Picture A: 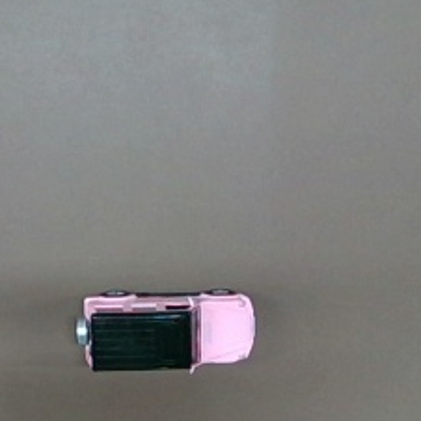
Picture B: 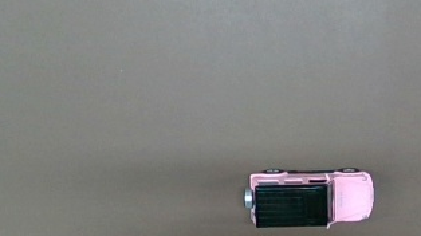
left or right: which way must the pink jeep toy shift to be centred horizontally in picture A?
right

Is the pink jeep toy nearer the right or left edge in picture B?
right

